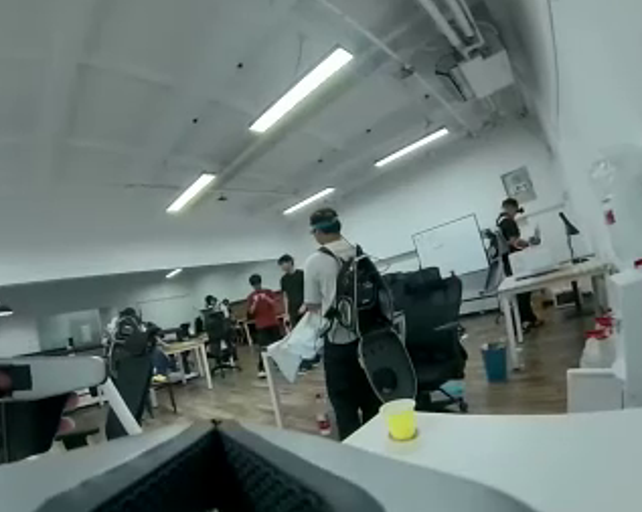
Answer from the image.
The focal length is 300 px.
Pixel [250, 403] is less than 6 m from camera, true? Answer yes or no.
yes
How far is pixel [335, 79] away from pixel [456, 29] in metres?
around 1.39 m
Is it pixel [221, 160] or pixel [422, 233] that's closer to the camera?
pixel [221, 160]
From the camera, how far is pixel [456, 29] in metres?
around 2.42 m
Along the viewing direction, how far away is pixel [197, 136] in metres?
around 3.70 m
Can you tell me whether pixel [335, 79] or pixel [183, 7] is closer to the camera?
pixel [183, 7]
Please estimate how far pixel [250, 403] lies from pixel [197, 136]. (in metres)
around 3.47 m
